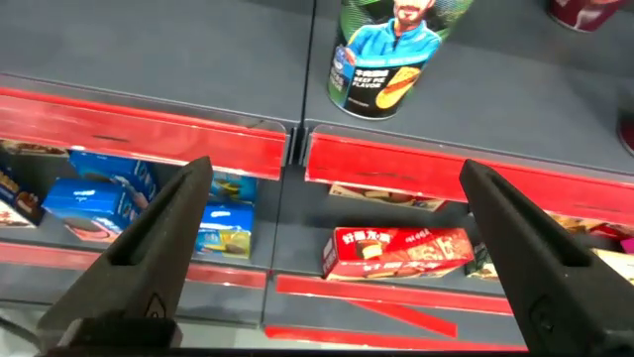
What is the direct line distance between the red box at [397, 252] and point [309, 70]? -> 35.7 cm
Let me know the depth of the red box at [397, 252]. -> 52.3 cm
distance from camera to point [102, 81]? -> 22.8 cm
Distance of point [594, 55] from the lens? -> 33.9 cm
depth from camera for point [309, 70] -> 26.8 cm
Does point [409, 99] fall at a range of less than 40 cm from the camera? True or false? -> true
